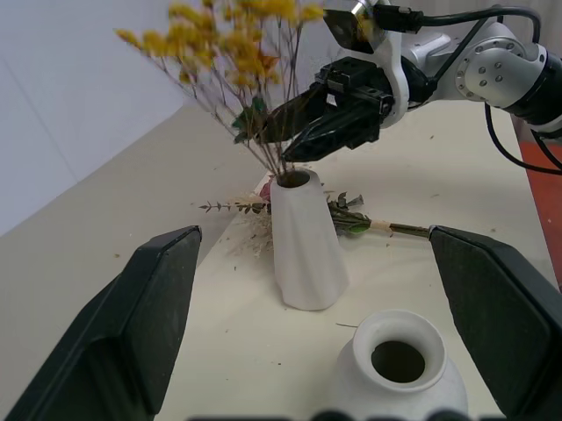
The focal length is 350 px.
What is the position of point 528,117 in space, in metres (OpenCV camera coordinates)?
(0.228, -0.088, 0.313)

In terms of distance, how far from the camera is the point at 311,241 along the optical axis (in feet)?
1.02

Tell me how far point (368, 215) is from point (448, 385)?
0.955 feet

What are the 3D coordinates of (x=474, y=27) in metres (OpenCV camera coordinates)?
(0.166, -0.160, 0.291)

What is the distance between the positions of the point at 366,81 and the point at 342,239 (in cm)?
20.3

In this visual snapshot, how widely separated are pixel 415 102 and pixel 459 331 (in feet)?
0.88

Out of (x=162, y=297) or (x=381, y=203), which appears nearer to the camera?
(x=162, y=297)

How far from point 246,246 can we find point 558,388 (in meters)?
0.40

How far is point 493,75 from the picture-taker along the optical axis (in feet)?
0.97

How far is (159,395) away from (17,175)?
0.67 m

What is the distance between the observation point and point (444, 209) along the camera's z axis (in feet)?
1.43

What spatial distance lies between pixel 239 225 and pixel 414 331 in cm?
32.6

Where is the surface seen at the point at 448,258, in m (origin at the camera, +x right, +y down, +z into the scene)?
(0.046, 0.012, 0.094)

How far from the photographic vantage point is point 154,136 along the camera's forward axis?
0.80m

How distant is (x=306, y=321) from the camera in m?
0.35

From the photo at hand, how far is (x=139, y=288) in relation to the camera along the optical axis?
66 millimetres

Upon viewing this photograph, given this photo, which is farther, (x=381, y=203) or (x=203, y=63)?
(x=381, y=203)

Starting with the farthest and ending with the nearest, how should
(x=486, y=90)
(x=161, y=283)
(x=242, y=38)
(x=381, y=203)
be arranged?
(x=381, y=203) > (x=486, y=90) > (x=242, y=38) > (x=161, y=283)

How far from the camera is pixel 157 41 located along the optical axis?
0.23 m

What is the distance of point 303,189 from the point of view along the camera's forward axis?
28.1 centimetres

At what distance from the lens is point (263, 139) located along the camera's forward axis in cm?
26.9

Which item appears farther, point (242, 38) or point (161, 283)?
point (242, 38)

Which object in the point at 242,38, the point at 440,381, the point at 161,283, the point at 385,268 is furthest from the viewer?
the point at 385,268
